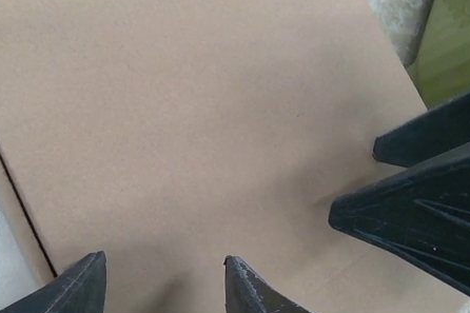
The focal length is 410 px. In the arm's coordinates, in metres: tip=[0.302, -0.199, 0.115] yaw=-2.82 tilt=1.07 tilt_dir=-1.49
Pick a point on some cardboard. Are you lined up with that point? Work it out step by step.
Cardboard: at (164, 256)
Spot straight below the gripper: (148, 264)
Gap right in the image ≈ 0.006 m
Gap up in the image ≈ 0.003 m
Image right, in the arm's axes = (cos(yaw), sin(yaw)) = (cos(-2.82), sin(-2.82)) = (-0.949, -0.316)
Image up, in the arm's axes = (-sin(yaw), cos(yaw)) = (0.316, -0.949)
Move = gap right × image right + gap up × image up = 0.006 × (-0.949, -0.316) + 0.003 × (0.316, -0.949) = (-0.005, -0.005) m
Goal = tip + move = (0.302, -0.199) + (-0.005, -0.005) = (0.297, -0.204) m
Distance to move = √((-0.005)² + (-0.005)²) = 0.007 m
Lined up (within 0.02 m)? 0.007 < 0.02, so yes
